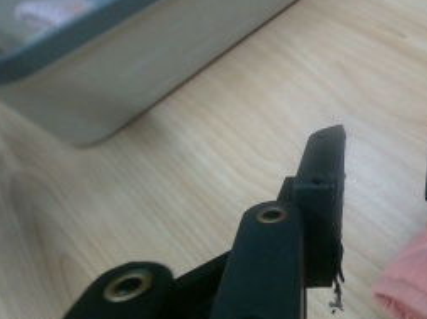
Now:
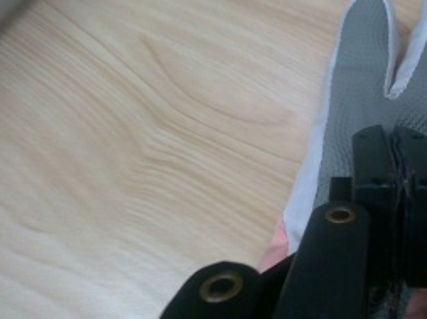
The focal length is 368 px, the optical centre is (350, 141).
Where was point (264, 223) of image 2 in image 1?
[419, 178]
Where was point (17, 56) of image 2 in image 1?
[251, 58]
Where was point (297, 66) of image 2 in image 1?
out of view
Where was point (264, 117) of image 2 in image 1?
[419, 120]
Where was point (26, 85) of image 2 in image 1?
[258, 76]
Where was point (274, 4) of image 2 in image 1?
[425, 57]
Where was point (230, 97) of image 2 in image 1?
[397, 105]
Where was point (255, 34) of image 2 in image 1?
[413, 72]
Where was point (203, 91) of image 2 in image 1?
[379, 99]
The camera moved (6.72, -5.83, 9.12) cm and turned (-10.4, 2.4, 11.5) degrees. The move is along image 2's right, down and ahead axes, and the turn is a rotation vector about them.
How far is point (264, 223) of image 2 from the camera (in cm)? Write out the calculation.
Match in image 1: (419, 178)
Lens distortion: small
With the camera's turn undone = (419, 178) rotated by (10.4, -2.4, -11.5) degrees = (403, 99)
Parallax in x = 403 − 264 = 139 px
Pixels from centre = 403 − 350 = 53 px
Depth = (focal length × move right − pixels from centre × move ahead) / parallax = (368 × 6.72 − 53 × 9.12) / 139 = (2472.96 − 483.36) / 139 = 1989.6 / 139 = 14.3 cm
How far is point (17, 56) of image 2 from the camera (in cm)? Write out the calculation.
Match in image 1: (251, 58)
Lens distortion: small
With the camera's turn undone = (251, 58) rotated by (10.4, -2.4, -11.5) degrees = (206, 8)
Parallax in x = 206 − 17 = 189 px
Pixels from centre = 206 − 350 = -144 px
Depth = (focal length × move right − pixels from centre × move ahead) / parallax = (368 × 6.72 − (-144) × 9.12) / 189 = (2472.96 − (-1313.28)) / 189 = 3786.24 / 189 = 20.0 cm
